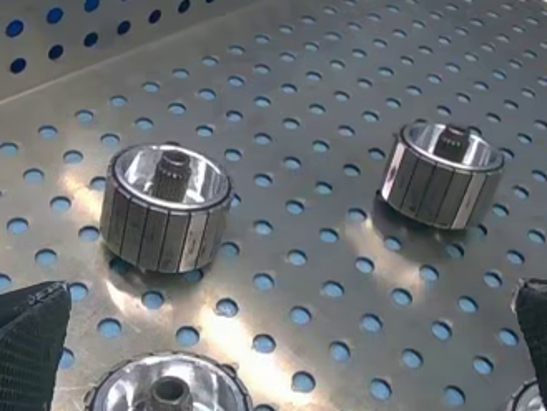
Question: What's the range from the camera to the surface at (481, 157)?
[A] 22.8 cm
[B] 13.3 cm
Answer: A

Question: Find the depth of the surface at (14, 325).
[A] 7.6 cm
[B] 12.6 cm
Answer: A

Question: What depth does the camera see the surface at (250, 153) at?
[A] 41.4 cm
[B] 24.5 cm
[C] 70.0 cm
Answer: B

Question: How far does the surface at (436, 348) lie from the point of view of this shot?
[A] 20.3 cm
[B] 14.4 cm
[C] 10.2 cm
Answer: A

Question: Please compute the straight-line distance between the surface at (481, 157) and the surface at (228, 410).
[A] 13.0 cm
[B] 6.1 cm
Answer: A

Question: What is the distance between the surface at (14, 325) and the surface at (157, 202), measured point to point?
[A] 10.5 cm
[B] 18.3 cm
Answer: A

Question: Along the viewing direction, how far away is the surface at (157, 202)?
[A] 18.0 cm
[B] 9.6 cm
[C] 33.6 cm
[D] 62.8 cm
Answer: A

